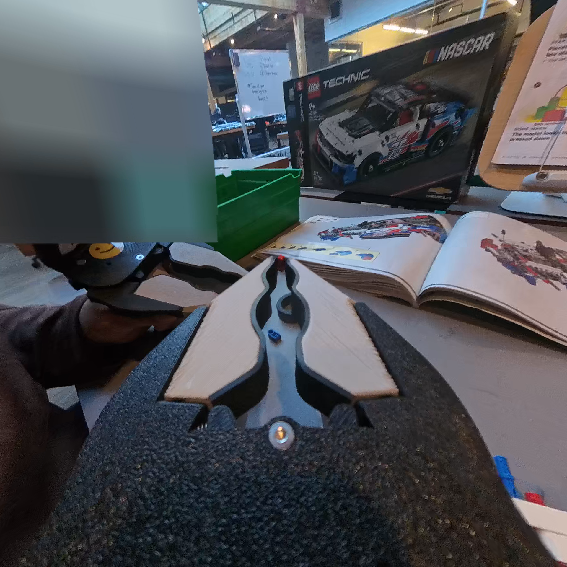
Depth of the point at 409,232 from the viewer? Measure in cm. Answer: 33.5 cm
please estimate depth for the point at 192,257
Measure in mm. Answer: 221 mm
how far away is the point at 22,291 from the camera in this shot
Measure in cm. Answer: 204.7 cm
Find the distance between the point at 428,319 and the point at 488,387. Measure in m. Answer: 0.077 m
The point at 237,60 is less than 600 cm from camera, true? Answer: yep
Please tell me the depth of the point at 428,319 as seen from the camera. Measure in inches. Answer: 9.8 in
